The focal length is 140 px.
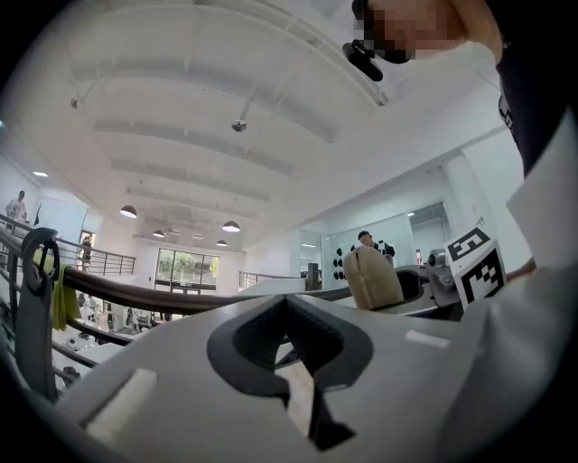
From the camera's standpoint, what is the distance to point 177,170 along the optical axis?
10.621 ft

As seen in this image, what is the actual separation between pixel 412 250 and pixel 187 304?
390.3 cm

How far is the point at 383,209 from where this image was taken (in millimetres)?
3227

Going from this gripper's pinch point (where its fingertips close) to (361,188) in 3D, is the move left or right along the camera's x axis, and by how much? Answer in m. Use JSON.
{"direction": "right", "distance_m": 1.117}

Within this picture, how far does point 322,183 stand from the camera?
8.638 feet

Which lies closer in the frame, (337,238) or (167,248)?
(337,238)

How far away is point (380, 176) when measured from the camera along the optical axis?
1601 millimetres

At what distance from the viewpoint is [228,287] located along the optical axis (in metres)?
5.967

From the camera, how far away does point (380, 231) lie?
3309 mm

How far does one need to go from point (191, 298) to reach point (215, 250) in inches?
261.07

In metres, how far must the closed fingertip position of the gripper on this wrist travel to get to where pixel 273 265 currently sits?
4.500

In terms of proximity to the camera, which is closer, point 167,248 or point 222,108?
point 222,108

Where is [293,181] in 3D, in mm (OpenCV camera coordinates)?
(195, -1319, 3628)

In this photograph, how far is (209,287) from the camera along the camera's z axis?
5.945m

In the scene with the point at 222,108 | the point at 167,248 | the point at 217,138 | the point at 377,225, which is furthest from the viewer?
the point at 167,248

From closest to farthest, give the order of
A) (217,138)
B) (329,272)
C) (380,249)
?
(380,249), (217,138), (329,272)

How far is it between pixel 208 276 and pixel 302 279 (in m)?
5.640

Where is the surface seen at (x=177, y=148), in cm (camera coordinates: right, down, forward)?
(-270.7, -199.3, 254.1)

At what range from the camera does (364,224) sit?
3.712 metres

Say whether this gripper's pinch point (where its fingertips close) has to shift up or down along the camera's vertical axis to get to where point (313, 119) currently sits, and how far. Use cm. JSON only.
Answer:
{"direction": "up", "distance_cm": 210.5}

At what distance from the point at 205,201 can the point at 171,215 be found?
7.372 ft

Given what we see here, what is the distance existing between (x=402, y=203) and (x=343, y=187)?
204.1 centimetres

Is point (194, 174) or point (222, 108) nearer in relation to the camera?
point (222, 108)

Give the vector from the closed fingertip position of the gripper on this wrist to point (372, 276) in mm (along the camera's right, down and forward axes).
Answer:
(94, 3, 32)

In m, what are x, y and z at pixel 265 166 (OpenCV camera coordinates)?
(-0.548, -1.637, 3.371)

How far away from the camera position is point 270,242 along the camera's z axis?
483.0cm

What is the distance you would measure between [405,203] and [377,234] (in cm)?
108.5
